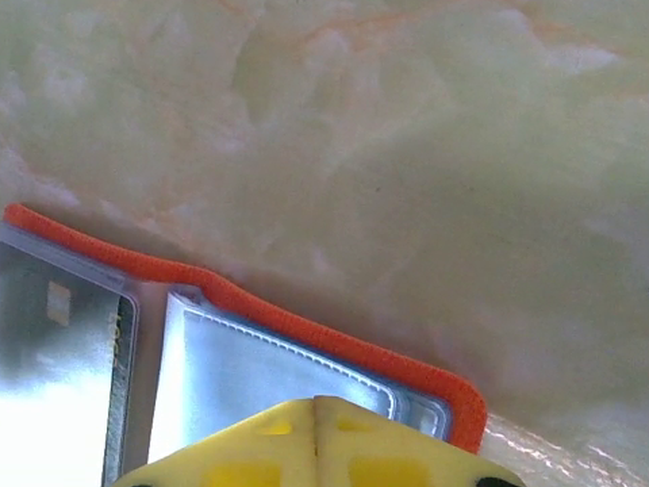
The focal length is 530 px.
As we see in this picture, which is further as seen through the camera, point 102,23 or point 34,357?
point 34,357

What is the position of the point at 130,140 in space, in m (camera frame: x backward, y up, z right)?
(-0.135, 0.027, -0.051)

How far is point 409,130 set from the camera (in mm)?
106

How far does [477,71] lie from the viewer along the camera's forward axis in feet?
0.323

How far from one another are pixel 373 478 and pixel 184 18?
0.349 feet

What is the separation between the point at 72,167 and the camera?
145mm

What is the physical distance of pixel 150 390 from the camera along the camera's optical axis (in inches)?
5.60

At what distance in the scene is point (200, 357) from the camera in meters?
0.132

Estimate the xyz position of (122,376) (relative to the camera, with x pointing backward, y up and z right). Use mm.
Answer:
(-145, -37, -56)

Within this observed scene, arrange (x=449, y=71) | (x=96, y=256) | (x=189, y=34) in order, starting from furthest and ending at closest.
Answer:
(x=96, y=256), (x=189, y=34), (x=449, y=71)

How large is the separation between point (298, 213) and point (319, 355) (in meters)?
0.032

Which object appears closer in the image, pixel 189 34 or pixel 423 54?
pixel 423 54

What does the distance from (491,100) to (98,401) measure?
131 mm

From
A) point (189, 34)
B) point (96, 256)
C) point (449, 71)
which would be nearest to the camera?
point (449, 71)

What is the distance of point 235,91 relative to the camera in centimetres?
12.0

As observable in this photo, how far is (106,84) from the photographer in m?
0.135

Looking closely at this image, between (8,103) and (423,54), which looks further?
(8,103)

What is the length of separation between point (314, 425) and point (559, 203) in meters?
0.059

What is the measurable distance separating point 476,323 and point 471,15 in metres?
0.060

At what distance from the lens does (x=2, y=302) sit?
0.164 m

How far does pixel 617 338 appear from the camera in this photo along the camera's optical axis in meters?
0.098

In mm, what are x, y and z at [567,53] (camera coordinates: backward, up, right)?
(-92, 34, 43)

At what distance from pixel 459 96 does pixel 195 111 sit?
6.2 centimetres
